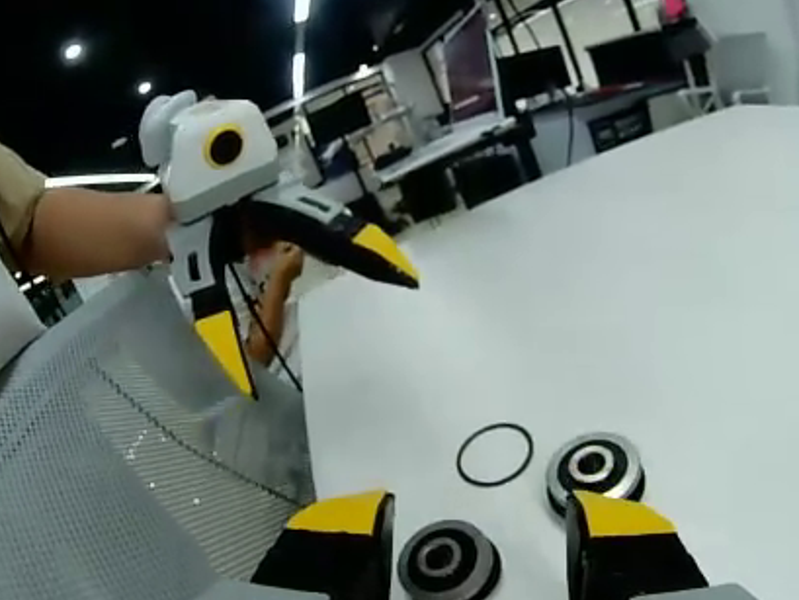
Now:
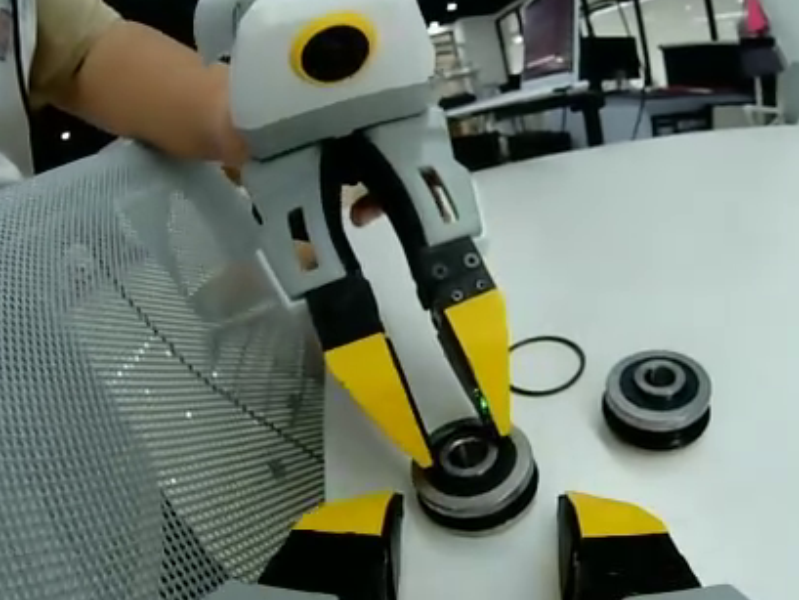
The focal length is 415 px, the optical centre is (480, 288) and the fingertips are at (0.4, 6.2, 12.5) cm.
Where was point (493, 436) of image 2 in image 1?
[457, 537]
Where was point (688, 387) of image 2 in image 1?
[617, 468]
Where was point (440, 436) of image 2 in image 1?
[415, 542]
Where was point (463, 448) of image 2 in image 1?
[434, 552]
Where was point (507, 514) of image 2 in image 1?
[476, 598]
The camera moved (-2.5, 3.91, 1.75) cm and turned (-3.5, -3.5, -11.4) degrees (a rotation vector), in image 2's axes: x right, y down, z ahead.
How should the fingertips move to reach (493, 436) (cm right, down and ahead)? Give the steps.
In image 1: (457, 537)
Lens distortion: too large to triangulate
Depth by eye ≈ 13.4 cm
Right of the camera ≈ 0.4 cm
Down from the camera ≈ 5.0 cm
Offset = (right, down, depth) − fingertips = (0.4, 5.0, 13.4) − (0.4, 6.2, 12.5) = (0.0, -1.2, 0.9) cm
Between the fingers? maybe
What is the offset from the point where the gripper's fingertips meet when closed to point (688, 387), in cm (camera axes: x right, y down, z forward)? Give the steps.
In image 1: (617, 468)
Lens distortion: too large to triangulate
Depth by eye ≈ 13.5 cm
Right of the camera ≈ 7.6 cm
Down from the camera ≈ 3.6 cm
Offset = (right, down, depth) − fingertips = (7.6, 3.6, 13.5) − (0.4, 6.2, 12.5) = (7.2, -2.6, 1.0) cm
Between the fingers? no
